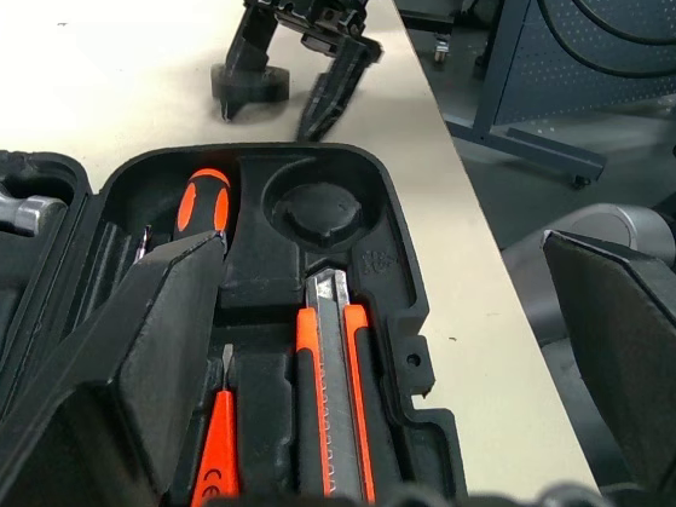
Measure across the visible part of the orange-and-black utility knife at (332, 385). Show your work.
Real size: about 2.2 cm
Edges: (297, 387), (360, 385)
Size in pixels = sqrt((360 - 297)^2 + (387 - 385)^2) = 63 px
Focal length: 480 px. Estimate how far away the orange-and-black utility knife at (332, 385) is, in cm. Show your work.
Depth = focal length * real size / size in pixels = 480 * 2.2 / 63 = 16.8 cm
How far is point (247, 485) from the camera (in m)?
0.151
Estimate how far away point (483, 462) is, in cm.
17.4
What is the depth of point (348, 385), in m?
0.171
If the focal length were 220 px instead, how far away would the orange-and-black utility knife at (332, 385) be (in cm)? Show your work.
Depth = focal length * real size / size in pixels = 220 * 2.2 / 63 = 7.7 cm
